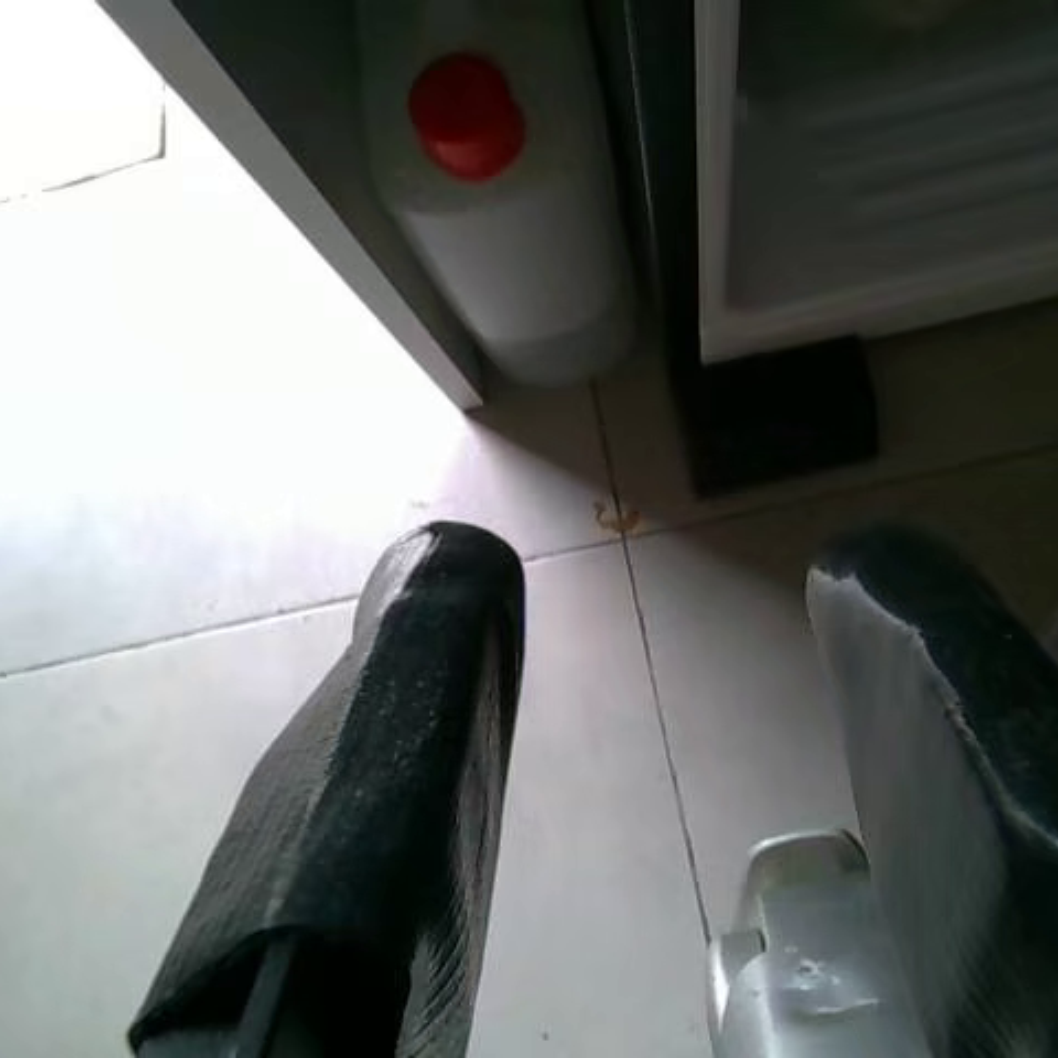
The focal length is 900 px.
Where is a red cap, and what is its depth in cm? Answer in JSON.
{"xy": [466, 120], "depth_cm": 35.2}
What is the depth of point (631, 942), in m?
0.523
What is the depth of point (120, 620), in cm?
61.6
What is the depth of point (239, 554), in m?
0.609
